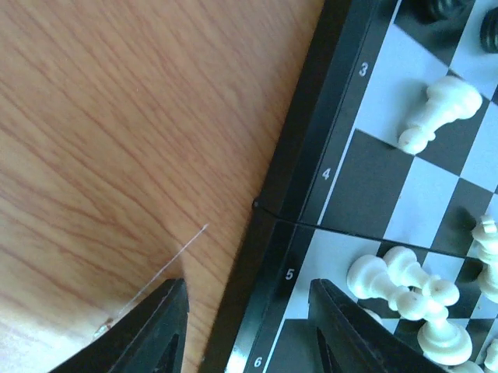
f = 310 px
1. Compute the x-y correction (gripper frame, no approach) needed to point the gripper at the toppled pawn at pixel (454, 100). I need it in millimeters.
It's 62 millimeters right and 57 millimeters up in the gripper's frame.
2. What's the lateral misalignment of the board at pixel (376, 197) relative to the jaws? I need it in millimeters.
Best guess: 43 millimeters right.
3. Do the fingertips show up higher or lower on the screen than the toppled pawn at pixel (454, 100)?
In the photo, the fingertips appear lower than the toppled pawn at pixel (454, 100).
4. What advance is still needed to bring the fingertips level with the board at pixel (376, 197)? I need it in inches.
0.8 inches or so.
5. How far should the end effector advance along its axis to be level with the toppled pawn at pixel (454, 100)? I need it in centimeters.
2.3 centimeters more.
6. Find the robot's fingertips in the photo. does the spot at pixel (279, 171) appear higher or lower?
In the photo, the spot at pixel (279, 171) appears higher than the robot's fingertips.
